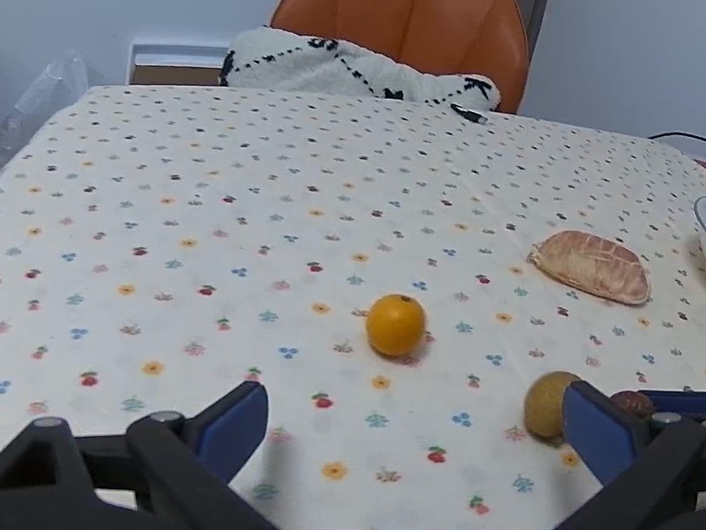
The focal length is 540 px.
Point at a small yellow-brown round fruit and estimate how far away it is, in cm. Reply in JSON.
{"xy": [394, 325], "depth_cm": 21.5}
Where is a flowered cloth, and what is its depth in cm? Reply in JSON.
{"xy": [173, 246], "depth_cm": 25.2}
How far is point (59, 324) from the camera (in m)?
0.187
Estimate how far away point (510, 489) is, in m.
0.176
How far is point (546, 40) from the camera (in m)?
1.764
